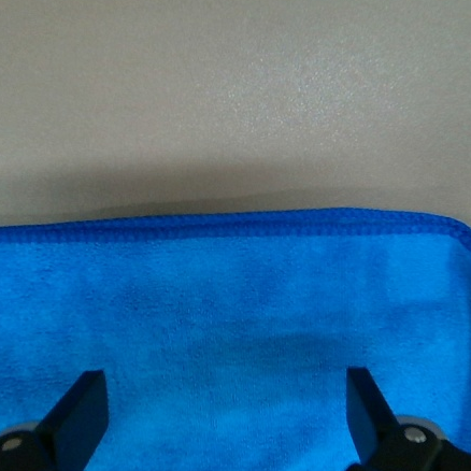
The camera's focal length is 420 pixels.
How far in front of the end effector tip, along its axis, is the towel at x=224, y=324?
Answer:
2.1 centimetres.
